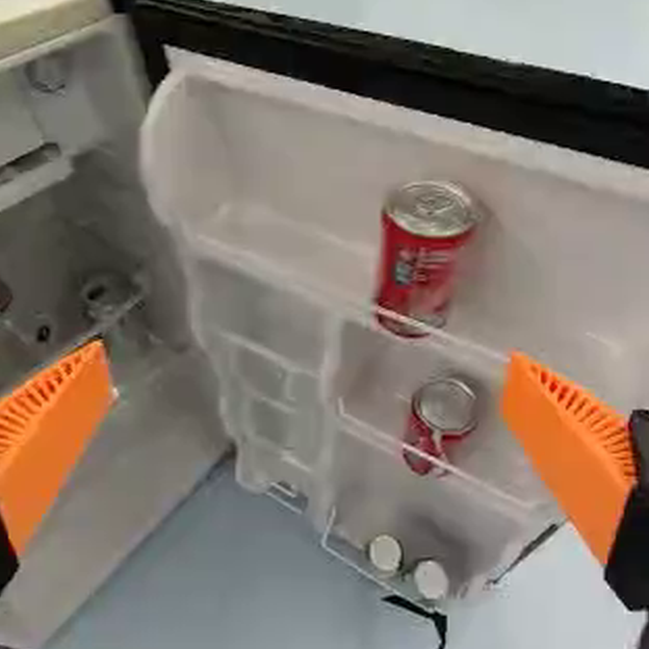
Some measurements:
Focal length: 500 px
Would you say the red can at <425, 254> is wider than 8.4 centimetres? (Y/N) N.
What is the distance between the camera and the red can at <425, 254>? 30.3 centimetres.
